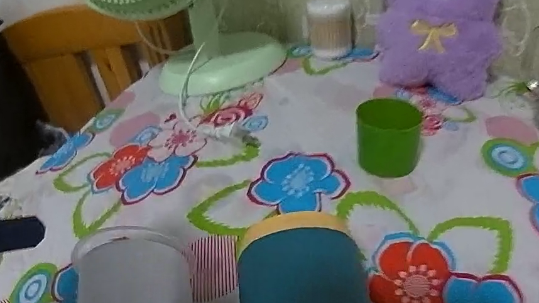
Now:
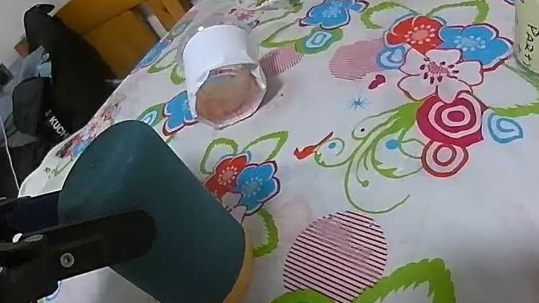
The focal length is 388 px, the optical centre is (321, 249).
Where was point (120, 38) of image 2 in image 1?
[60, 81]
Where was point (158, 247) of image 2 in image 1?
moved
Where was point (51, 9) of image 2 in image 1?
out of view
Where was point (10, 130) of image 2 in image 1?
out of view
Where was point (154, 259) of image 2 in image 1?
moved
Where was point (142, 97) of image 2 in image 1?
hidden
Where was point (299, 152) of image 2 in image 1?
out of view
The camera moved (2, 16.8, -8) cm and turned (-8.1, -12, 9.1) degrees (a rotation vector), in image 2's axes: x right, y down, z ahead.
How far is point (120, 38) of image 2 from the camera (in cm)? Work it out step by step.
In image 1: (60, 81)
Lens distortion: too large to triangulate
Depth ≈ 83.4 cm
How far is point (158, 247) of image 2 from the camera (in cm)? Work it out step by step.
In image 1: it moved, so can't triangulate
Depth ≈ 16.3 cm
